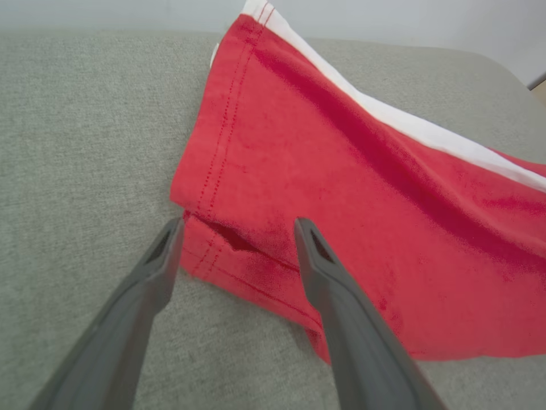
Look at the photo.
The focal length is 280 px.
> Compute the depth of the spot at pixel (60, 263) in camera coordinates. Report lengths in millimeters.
Around 100 millimeters.
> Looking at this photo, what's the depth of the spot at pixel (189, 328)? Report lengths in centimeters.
It's roughly 10.9 centimeters from the lens.
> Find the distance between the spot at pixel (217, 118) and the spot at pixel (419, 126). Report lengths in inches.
Estimated: 5.5 inches.
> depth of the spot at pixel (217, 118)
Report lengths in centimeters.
Somewhere near 14.2 centimeters.
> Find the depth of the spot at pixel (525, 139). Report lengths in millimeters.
Approximately 305 millimeters.
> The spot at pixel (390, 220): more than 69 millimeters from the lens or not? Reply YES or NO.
YES
